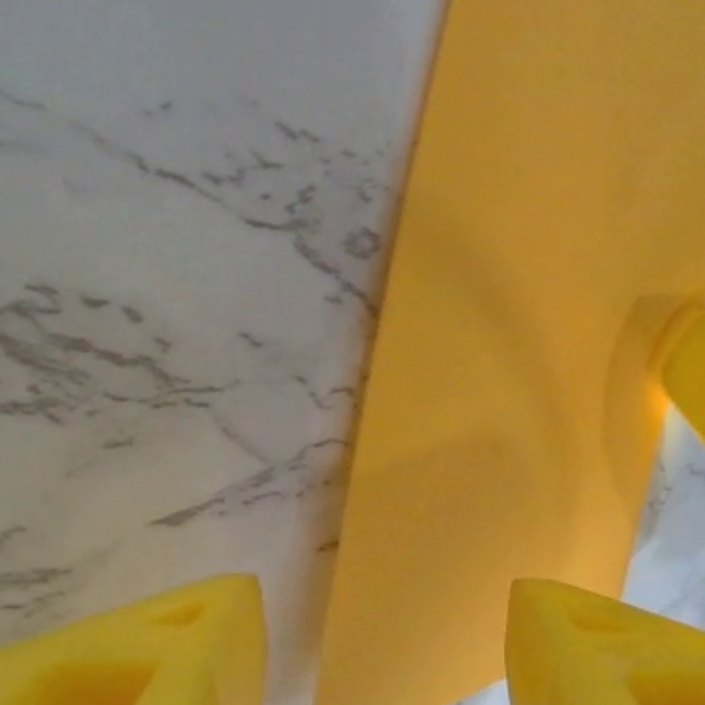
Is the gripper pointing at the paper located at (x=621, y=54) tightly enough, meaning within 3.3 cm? no
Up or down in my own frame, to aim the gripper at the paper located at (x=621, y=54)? up
